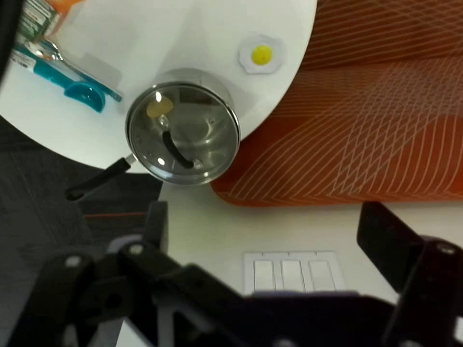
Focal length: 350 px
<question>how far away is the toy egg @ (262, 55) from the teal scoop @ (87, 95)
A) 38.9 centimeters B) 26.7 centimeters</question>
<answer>B) 26.7 centimeters</answer>
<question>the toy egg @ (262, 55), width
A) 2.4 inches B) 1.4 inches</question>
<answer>A) 2.4 inches</answer>
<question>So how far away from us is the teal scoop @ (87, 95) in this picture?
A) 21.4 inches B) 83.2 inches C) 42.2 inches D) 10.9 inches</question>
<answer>A) 21.4 inches</answer>
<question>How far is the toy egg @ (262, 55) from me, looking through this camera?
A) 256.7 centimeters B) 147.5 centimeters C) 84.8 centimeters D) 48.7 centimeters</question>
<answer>D) 48.7 centimeters</answer>
